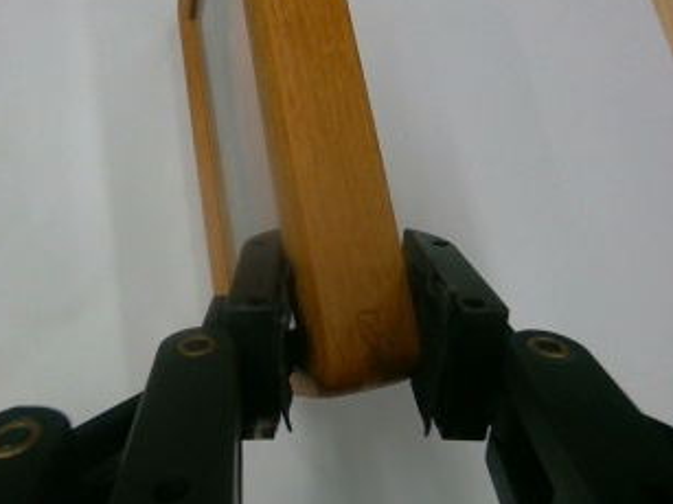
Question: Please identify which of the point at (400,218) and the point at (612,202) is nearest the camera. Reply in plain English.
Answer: The point at (400,218) is nearer.

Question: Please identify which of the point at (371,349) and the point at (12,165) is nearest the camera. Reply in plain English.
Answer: The point at (371,349) is nearer.

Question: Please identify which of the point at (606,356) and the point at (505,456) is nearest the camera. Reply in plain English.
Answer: The point at (505,456) is nearer.

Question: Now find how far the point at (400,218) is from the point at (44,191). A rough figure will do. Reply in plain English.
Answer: Around 156 mm, point to point.

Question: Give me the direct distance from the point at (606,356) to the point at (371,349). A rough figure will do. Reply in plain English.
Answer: About 199 mm apart.

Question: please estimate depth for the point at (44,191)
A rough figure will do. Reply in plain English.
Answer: Maybe 188 mm.

